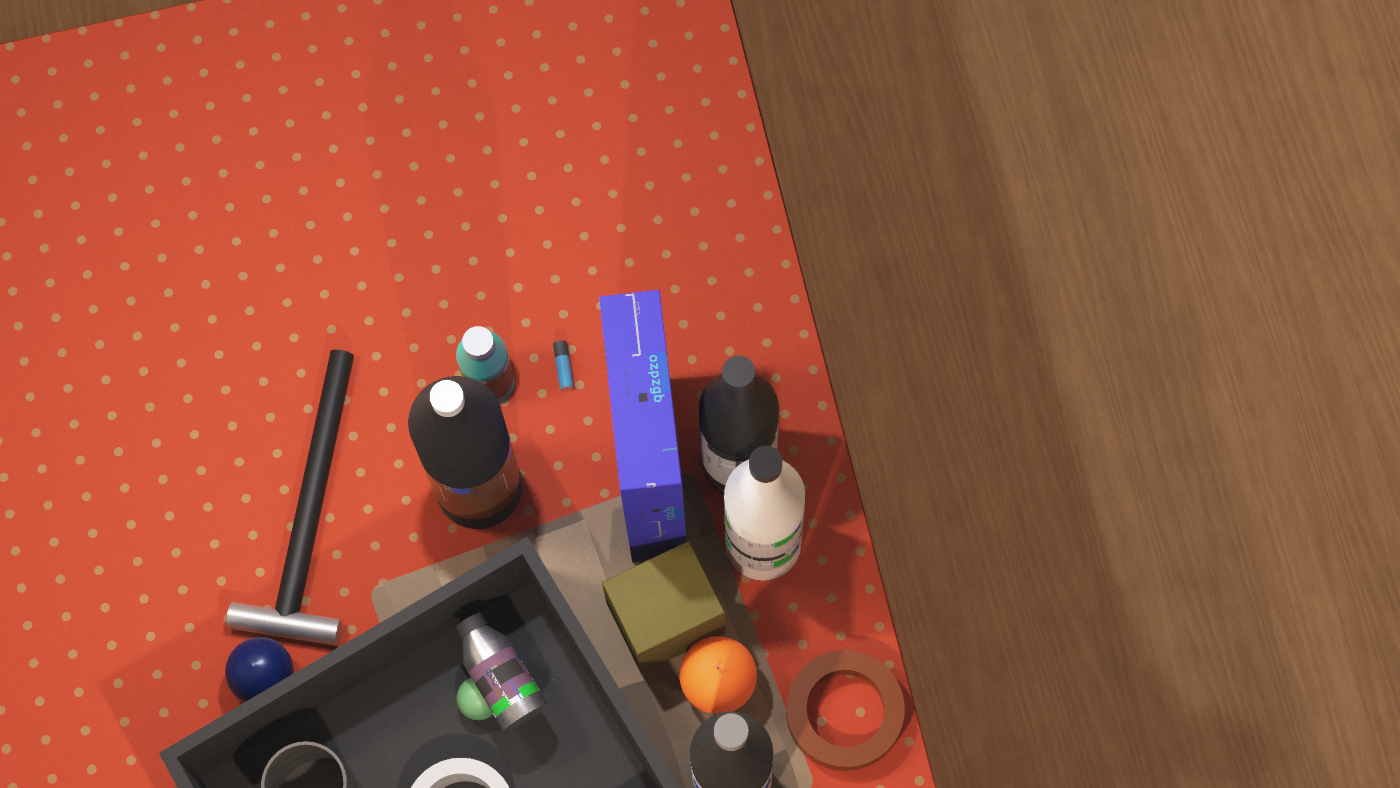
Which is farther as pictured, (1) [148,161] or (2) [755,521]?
(1) [148,161]

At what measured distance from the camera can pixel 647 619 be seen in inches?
100.64

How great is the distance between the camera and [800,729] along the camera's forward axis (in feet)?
8.504

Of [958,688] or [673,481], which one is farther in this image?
[958,688]

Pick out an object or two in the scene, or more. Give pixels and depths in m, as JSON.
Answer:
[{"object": "hammer", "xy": [305, 527], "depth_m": 2.659}]

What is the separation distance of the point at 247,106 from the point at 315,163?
100mm

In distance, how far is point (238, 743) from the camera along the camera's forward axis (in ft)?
8.453

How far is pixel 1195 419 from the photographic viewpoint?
3594mm

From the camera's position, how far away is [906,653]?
3.505m

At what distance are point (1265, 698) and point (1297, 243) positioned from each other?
25.13 inches

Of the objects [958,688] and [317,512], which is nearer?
[317,512]

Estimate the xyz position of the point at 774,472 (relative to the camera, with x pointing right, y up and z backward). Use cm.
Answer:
(6.7, -7.0, -238.2)

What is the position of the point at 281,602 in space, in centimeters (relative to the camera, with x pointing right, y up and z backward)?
(-41.4, -20.6, -263.7)

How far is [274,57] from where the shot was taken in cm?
283.9

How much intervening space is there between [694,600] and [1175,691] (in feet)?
3.715

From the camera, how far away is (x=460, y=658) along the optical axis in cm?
263.9

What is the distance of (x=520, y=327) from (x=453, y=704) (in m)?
0.397

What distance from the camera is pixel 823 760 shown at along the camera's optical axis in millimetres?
2583
